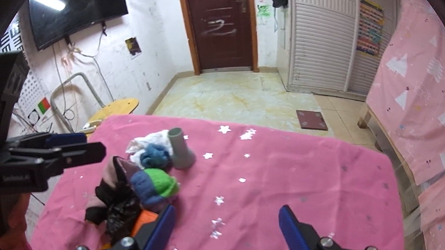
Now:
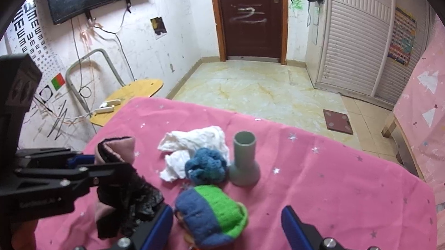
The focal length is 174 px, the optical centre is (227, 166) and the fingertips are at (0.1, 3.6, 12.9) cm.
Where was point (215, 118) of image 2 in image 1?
[166, 125]
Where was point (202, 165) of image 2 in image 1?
[150, 155]
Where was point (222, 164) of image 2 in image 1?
[165, 153]
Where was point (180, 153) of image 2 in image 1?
[140, 152]
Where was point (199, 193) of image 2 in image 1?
[145, 171]
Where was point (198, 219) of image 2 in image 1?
[142, 186]
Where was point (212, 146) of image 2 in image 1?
[160, 143]
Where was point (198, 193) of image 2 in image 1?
[144, 172]
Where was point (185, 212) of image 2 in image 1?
[135, 183]
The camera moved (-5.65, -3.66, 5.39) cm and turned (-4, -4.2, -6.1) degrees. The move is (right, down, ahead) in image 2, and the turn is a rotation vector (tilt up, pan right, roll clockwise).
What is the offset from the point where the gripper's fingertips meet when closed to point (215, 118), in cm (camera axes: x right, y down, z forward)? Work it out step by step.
Match in image 1: (166, 125)
Lens distortion: too large to triangulate
Depth by eye ≈ 22.5 cm
Right of the camera ≈ -1.7 cm
Down from the camera ≈ -6.4 cm
Offset = (right, down, depth) - fingertips = (-1.7, -6.4, 22.5) - (0.1, 3.6, 12.9) = (-1.8, -10.0, 9.6) cm
Between the fingers? no
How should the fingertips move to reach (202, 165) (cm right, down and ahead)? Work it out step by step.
Match in image 1: (150, 155)
Lens distortion: too large to triangulate
Depth by eye ≈ 15.0 cm
Right of the camera = (x - centre x) * depth / focal length = (202 - 227) * 15.0 / 174 = -2.2 cm
Down from the camera = (y - centre y) * depth / focal length = (165 - 166) * 15.0 / 174 = -0.1 cm
Offset = (right, down, depth) - fingertips = (-2.2, -0.1, 15.0) - (0.1, 3.6, 12.9) = (-2.3, -3.7, 2.1) cm
Between the fingers? no
